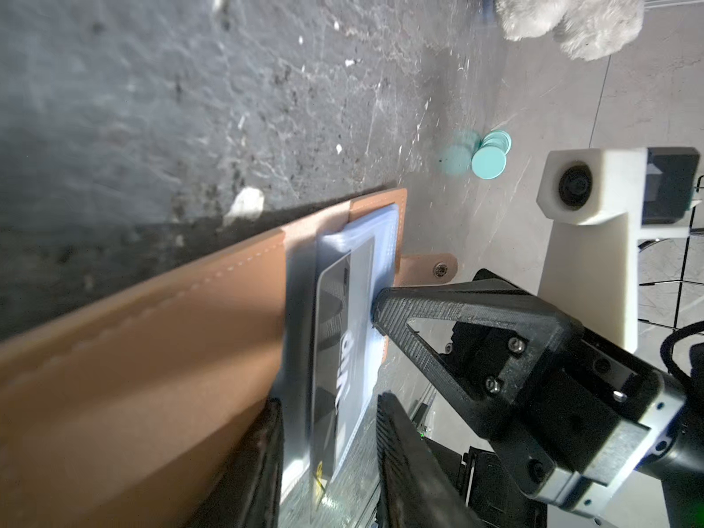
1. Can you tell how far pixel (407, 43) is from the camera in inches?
5.4 in
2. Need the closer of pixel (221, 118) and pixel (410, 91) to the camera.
Pixel (221, 118)
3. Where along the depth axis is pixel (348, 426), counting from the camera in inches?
5.2 in
